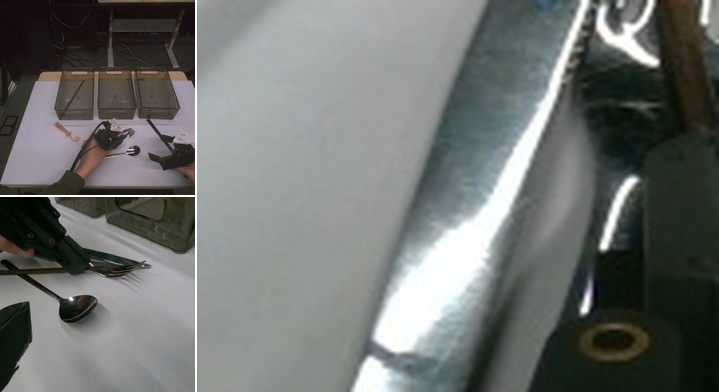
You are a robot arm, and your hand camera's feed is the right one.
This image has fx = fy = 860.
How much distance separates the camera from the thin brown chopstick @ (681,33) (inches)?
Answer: 4.6
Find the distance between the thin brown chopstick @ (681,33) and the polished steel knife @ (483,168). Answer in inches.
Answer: 1.3
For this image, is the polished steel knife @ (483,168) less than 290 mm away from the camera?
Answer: yes
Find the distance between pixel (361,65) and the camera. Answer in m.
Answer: 0.129
